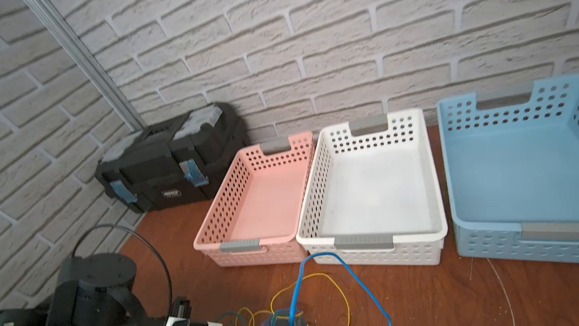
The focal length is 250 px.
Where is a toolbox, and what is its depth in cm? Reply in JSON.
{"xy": [166, 166], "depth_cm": 63.0}
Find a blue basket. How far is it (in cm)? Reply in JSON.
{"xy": [555, 165], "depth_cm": 41.0}
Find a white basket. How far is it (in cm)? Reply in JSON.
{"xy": [372, 212], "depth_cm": 47.3}
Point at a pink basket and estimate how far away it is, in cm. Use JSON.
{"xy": [264, 243], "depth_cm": 40.8}
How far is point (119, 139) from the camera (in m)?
0.82
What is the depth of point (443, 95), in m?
0.56
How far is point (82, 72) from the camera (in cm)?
74.7
